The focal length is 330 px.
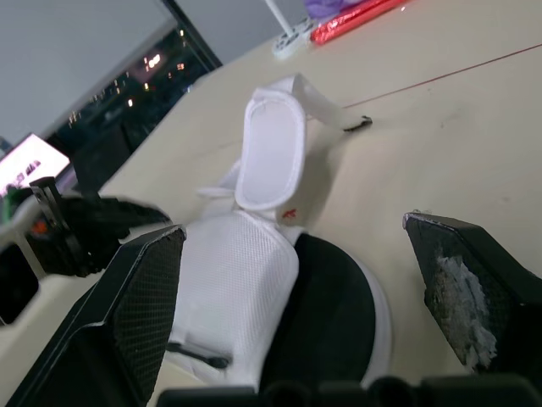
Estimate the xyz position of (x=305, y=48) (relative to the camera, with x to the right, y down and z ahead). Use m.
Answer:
(0.053, -0.256, 0.527)

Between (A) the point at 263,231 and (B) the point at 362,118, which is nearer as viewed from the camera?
(A) the point at 263,231

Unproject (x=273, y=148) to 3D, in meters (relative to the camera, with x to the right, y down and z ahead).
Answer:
(0.001, -0.038, 0.214)

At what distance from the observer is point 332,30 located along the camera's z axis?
1.507 ft

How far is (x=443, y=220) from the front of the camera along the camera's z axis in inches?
3.27

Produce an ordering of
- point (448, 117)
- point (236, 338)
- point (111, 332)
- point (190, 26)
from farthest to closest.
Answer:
point (190, 26) → point (448, 117) → point (236, 338) → point (111, 332)

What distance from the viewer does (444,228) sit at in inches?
3.08

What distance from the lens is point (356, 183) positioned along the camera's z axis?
9.22 inches

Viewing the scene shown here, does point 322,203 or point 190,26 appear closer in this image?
point 322,203

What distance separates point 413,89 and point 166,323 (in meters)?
0.264

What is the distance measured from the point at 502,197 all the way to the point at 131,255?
0.559ft

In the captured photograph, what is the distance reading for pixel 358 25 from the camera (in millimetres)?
446

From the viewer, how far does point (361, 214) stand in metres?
0.213

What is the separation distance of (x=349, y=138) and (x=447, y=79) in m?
0.085

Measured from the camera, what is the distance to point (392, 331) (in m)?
0.150

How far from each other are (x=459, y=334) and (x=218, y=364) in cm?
11.5

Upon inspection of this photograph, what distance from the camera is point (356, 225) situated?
0.686 feet

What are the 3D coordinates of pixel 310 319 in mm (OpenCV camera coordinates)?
(20, 57, 168)

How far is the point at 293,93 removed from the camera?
21.5cm

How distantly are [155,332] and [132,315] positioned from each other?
0.012 m

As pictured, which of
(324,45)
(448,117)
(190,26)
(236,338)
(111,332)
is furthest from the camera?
(190,26)

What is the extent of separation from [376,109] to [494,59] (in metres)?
0.089
